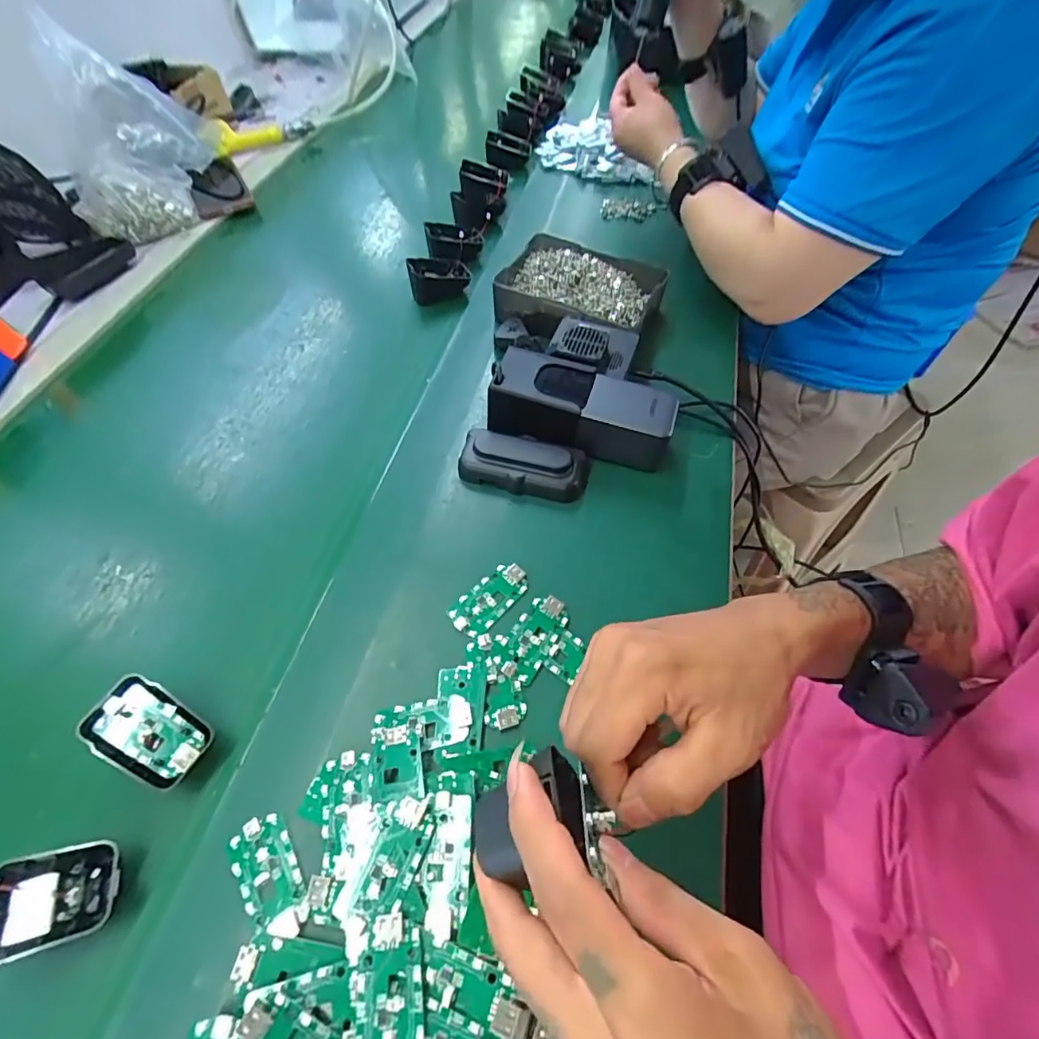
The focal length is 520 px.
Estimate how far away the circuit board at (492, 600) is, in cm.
38.6
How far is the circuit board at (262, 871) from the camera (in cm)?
29.3
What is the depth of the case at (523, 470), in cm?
44.1
